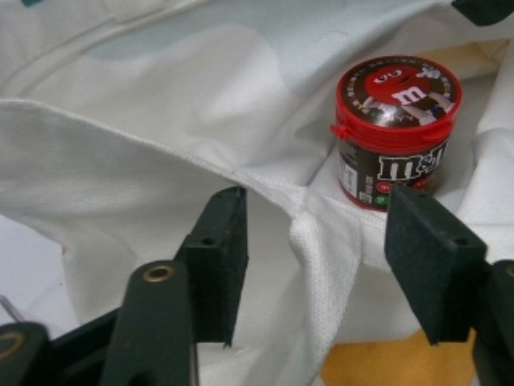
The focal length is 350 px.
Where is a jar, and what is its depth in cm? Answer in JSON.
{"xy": [397, 134], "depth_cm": 16.8}
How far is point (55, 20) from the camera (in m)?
0.150
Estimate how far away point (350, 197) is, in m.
0.227
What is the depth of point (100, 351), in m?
0.064
